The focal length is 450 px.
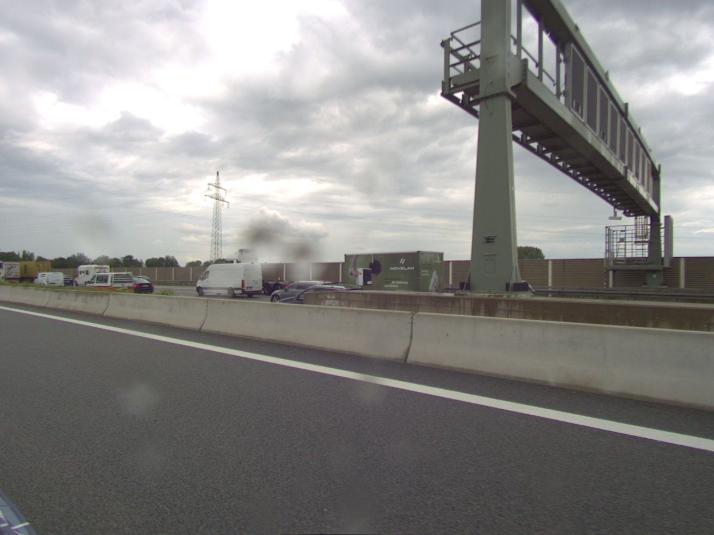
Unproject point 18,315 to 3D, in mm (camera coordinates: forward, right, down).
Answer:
(15415, -12107, 1693)

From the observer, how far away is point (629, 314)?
6736 millimetres

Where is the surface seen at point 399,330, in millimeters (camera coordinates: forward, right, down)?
(7380, 693, 1012)

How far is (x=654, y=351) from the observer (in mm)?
5269

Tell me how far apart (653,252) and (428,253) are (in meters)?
18.1

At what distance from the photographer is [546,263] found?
34.6 meters

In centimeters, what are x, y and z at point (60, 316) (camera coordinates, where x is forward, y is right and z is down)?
(1513, -1039, 167)

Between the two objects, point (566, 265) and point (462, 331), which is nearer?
point (462, 331)

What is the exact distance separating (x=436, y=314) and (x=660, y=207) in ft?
88.7

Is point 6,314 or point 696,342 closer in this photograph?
point 696,342

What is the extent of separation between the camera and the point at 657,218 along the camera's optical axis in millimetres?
28112

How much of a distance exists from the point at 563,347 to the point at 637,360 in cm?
79

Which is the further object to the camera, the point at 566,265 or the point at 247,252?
the point at 247,252

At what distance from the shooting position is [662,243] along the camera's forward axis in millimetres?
28305

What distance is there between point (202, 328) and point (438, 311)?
19.1 ft

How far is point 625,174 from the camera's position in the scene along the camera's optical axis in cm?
1843

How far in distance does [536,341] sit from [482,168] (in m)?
3.95

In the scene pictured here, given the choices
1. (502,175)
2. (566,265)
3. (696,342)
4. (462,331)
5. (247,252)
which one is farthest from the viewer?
(247,252)

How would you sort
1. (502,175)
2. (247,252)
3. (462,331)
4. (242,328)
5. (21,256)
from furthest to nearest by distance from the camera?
(21,256) → (247,252) → (242,328) → (502,175) → (462,331)

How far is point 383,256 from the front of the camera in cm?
2034

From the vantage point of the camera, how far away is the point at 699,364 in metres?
4.98

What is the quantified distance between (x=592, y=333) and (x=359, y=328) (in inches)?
144

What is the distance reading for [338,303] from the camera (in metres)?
10.3
